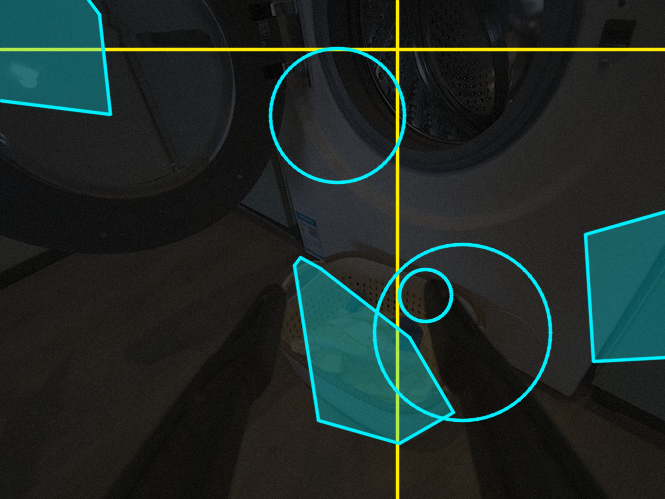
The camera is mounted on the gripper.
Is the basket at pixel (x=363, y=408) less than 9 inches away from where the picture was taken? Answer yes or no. No
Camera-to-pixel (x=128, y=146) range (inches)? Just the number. 17.3
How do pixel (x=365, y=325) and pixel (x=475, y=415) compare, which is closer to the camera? pixel (x=475, y=415)
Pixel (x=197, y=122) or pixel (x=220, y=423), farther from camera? pixel (x=197, y=122)
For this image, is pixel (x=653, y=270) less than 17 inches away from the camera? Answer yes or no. Yes
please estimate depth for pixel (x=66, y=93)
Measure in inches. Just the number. 15.0
